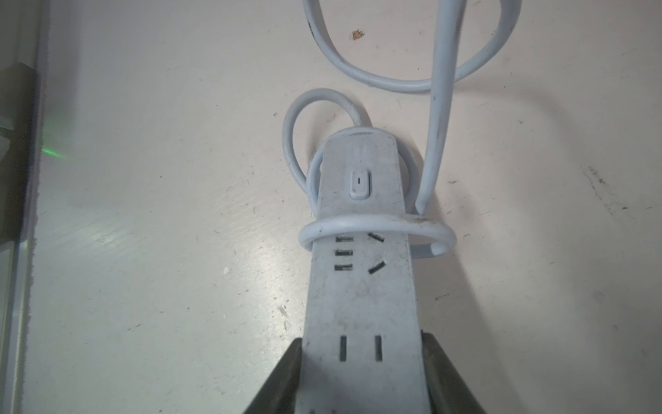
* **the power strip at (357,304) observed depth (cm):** 8.9
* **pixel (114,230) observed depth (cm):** 18.3
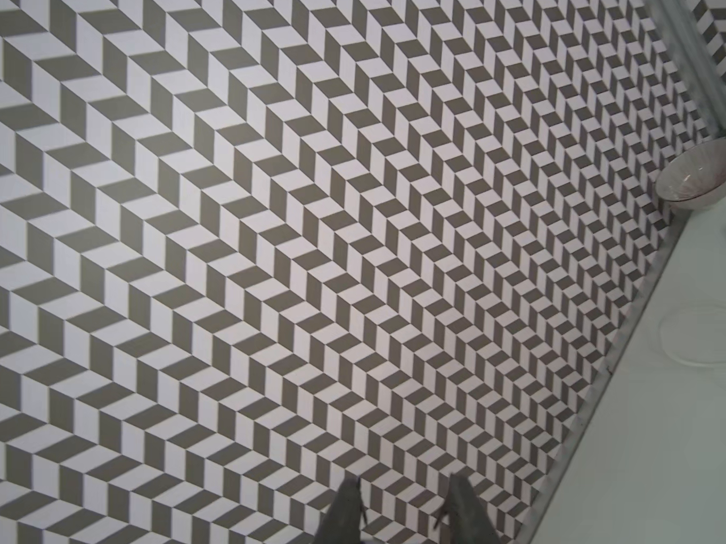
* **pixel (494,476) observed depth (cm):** 49.0
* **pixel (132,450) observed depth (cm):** 33.6
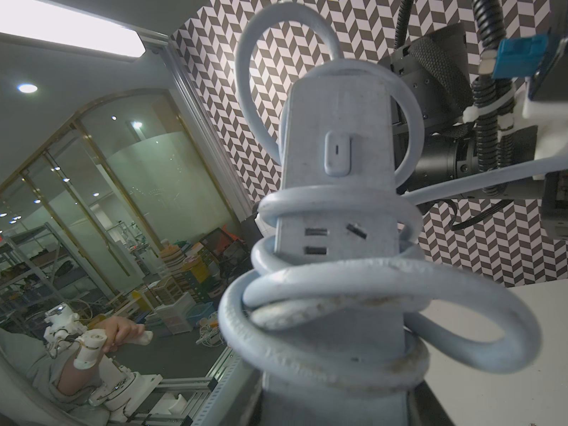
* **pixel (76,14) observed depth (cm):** 55.3
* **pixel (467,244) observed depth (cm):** 59.9
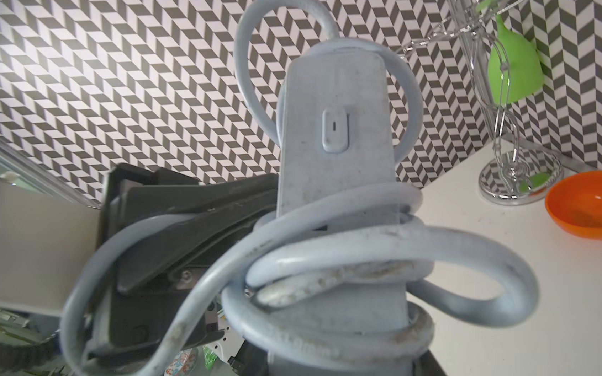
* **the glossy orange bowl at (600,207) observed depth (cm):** 34.4
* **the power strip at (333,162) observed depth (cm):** 8.1
